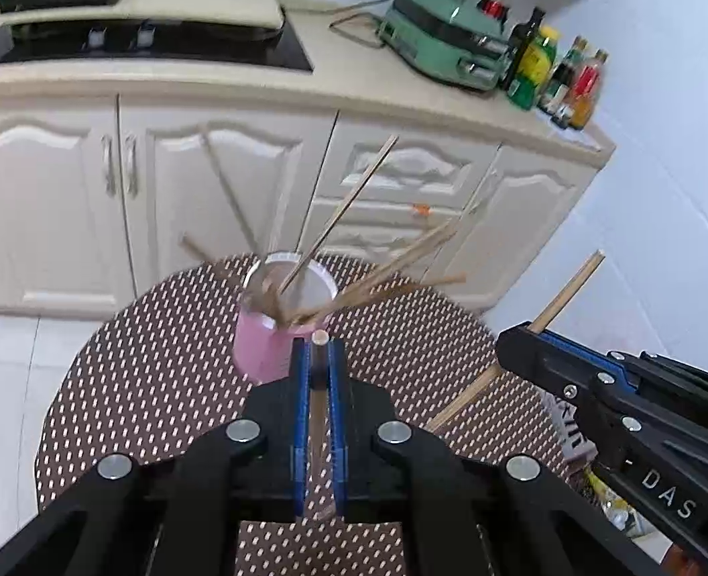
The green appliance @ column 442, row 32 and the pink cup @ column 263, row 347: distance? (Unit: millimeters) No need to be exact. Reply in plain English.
Looks like 784 millimetres.
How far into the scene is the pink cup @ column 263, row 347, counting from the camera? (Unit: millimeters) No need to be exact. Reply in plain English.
About 346 millimetres.
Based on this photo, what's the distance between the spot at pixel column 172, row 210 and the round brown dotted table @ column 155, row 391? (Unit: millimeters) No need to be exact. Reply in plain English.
Best guess: 546 millimetres.
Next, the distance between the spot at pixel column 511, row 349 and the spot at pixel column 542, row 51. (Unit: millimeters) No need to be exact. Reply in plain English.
Close to 1009 millimetres.
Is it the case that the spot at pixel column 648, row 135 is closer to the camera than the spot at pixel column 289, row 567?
no
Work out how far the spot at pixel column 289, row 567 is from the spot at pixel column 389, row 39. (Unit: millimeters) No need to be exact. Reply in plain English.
Around 1081 millimetres.
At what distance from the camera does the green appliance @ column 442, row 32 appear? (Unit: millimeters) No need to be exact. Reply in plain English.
Depth: 765 millimetres.
